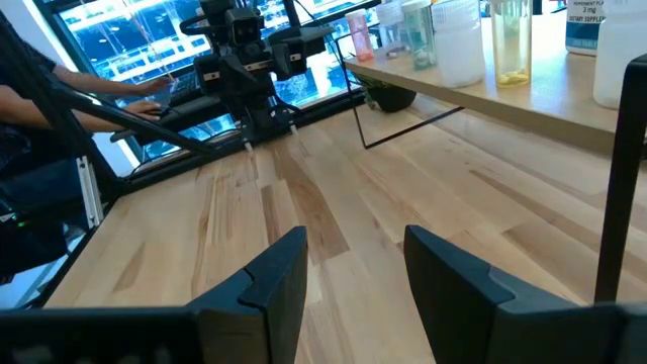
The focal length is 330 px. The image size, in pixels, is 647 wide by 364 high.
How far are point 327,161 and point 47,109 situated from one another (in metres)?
0.53

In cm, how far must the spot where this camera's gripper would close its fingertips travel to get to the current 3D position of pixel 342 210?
31.6

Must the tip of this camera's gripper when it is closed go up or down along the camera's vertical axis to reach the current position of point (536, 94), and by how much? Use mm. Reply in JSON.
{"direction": "up", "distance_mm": 74}

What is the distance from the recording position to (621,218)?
0.16 metres

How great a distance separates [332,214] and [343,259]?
0.277ft

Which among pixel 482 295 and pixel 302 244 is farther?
pixel 302 244

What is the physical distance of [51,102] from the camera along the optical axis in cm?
59.8

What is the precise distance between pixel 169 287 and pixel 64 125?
456 mm

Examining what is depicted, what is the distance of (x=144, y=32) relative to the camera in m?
3.09

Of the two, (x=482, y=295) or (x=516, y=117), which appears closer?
(x=482, y=295)

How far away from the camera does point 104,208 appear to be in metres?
0.68

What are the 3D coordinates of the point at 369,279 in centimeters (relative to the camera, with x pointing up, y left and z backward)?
(-9.4, -3.8, -31.5)

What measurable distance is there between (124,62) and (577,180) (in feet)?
12.23

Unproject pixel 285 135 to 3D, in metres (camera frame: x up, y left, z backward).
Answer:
(0.102, 0.098, -0.730)

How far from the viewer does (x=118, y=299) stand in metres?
0.40

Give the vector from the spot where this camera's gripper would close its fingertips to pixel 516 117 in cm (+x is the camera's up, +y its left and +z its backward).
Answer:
(5.8, -10.5, -9.2)

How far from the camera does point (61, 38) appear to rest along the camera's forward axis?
2687 millimetres

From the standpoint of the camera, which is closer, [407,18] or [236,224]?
[407,18]

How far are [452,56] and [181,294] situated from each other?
14.47 inches

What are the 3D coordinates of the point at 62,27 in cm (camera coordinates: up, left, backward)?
(128.9, 223.8, -270.6)

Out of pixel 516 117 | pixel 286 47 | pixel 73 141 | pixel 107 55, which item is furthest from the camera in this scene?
pixel 107 55

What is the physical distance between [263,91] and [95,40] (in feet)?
10.52

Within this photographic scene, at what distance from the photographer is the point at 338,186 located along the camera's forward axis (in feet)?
1.57

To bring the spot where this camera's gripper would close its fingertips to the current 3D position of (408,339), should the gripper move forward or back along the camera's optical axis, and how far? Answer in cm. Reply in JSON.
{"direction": "forward", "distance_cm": 14.5}

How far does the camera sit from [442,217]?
360mm

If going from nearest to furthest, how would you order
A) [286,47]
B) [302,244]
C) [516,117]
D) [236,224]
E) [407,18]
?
[302,244] < [516,117] < [407,18] < [236,224] < [286,47]

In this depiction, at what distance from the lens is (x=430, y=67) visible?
326mm
